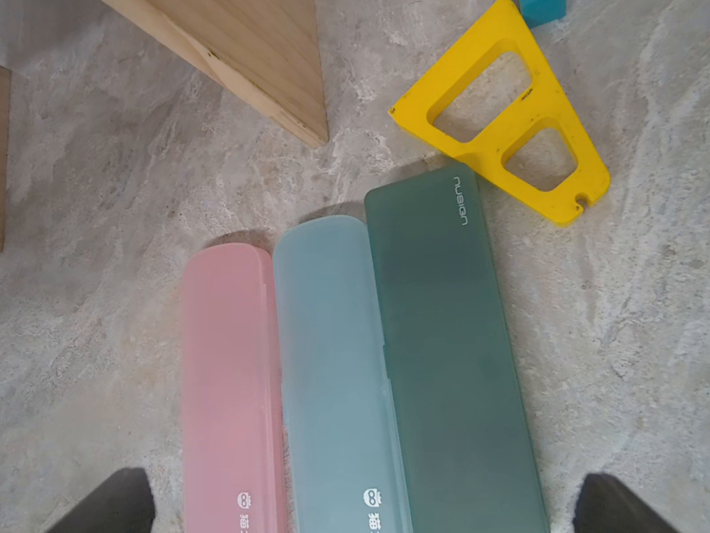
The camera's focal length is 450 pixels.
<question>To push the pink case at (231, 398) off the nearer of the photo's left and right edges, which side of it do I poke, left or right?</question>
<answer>right</answer>
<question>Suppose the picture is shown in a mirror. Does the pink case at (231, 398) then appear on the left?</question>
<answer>no</answer>
